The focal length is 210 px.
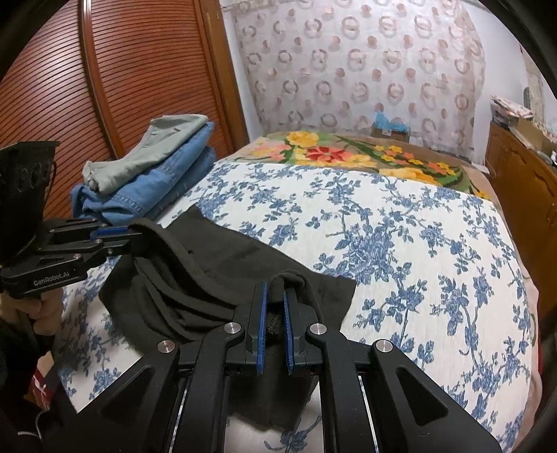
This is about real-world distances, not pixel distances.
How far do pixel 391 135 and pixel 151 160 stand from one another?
5.628ft

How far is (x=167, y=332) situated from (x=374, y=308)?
166 mm

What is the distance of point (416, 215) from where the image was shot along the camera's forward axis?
0.719 feet

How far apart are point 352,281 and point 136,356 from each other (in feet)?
0.688

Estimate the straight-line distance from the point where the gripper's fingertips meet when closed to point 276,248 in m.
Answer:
0.095

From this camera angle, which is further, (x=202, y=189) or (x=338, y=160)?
(x=338, y=160)

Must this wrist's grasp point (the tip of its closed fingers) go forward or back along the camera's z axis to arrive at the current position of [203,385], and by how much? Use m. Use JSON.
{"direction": "back", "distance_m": 0.081}

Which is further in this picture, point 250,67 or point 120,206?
point 250,67

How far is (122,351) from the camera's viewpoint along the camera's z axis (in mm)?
148

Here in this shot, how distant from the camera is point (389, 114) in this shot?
1.456 metres

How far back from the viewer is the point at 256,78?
1750 mm

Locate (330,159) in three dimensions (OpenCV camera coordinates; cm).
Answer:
(28.4, -35.6, 99.7)

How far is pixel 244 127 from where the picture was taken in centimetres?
216.0

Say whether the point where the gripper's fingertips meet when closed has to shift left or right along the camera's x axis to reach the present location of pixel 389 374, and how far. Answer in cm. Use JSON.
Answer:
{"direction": "right", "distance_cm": 3.5}

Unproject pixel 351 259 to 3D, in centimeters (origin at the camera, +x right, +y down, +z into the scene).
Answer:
(7.5, 2.7, 19.4)

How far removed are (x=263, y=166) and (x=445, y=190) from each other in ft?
1.025

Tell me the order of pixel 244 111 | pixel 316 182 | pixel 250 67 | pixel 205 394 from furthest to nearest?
1. pixel 244 111
2. pixel 250 67
3. pixel 316 182
4. pixel 205 394

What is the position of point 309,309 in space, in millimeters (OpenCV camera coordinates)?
(17, 36, 92)

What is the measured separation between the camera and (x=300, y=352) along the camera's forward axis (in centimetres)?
6.7

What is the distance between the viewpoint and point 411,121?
138.7 centimetres

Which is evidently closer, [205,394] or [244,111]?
[205,394]

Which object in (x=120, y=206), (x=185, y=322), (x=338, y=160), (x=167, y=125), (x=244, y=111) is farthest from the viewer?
(x=244, y=111)

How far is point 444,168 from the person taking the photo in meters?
0.805

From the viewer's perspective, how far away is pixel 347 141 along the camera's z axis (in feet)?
3.712

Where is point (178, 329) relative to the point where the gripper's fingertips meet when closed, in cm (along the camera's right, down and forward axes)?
(-7.1, 3.7, 0.7)

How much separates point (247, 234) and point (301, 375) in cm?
19.2

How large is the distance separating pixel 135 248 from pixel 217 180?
0.766 feet
